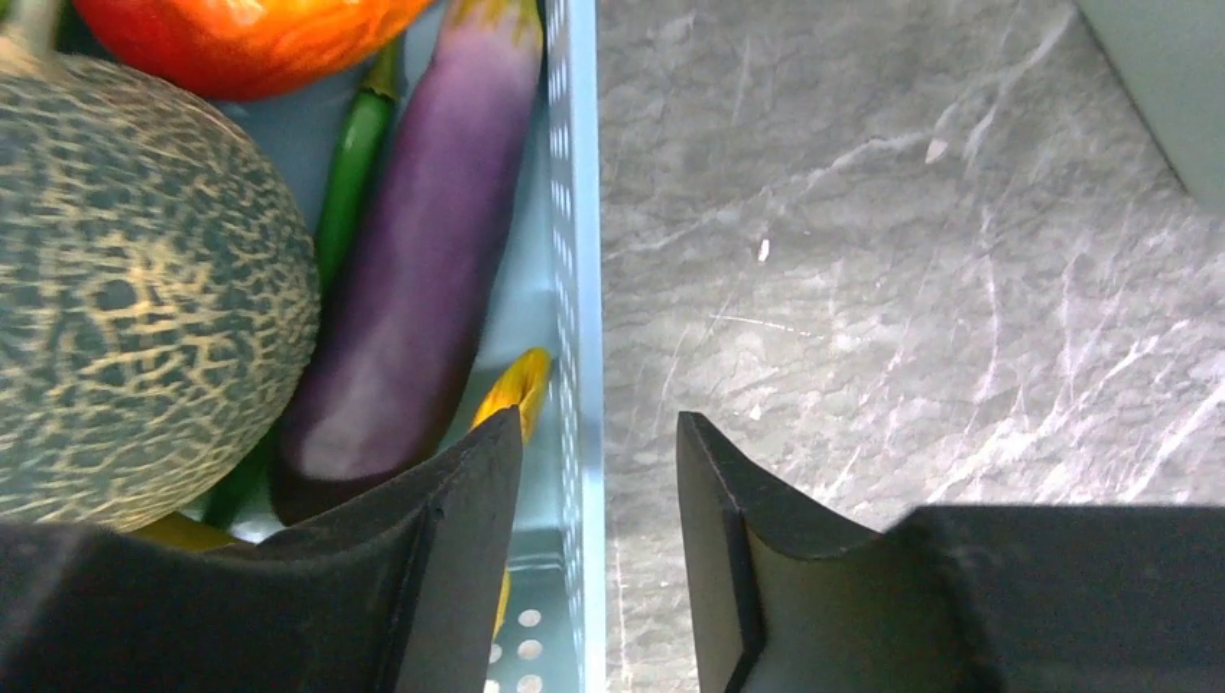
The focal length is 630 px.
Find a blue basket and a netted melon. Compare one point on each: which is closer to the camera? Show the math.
Blue basket: at (546, 635), depth: about 23.8 cm
Netted melon: at (159, 295), depth: about 12.0 cm
Comparison: 12.0 < 23.8
Closer to the camera: netted melon
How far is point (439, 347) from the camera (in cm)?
19.0
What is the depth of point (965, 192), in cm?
24.3
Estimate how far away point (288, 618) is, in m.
0.050
